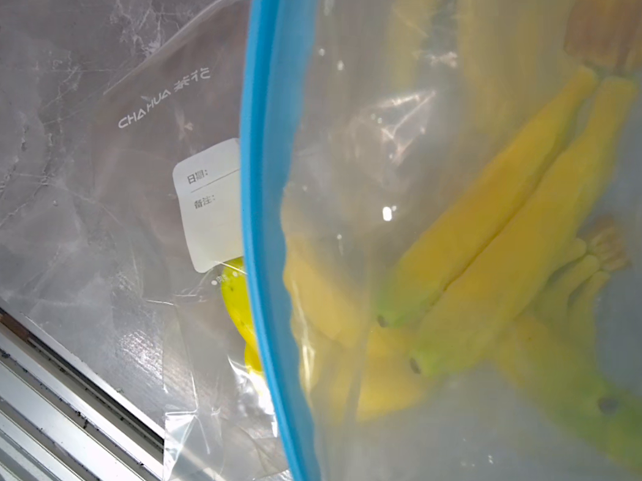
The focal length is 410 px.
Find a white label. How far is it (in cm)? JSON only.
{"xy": [204, 173], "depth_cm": 25.0}
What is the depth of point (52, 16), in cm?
35.0
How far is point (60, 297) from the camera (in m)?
0.34
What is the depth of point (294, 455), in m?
0.08
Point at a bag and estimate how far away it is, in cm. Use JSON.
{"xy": [167, 114], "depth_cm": 33.9}
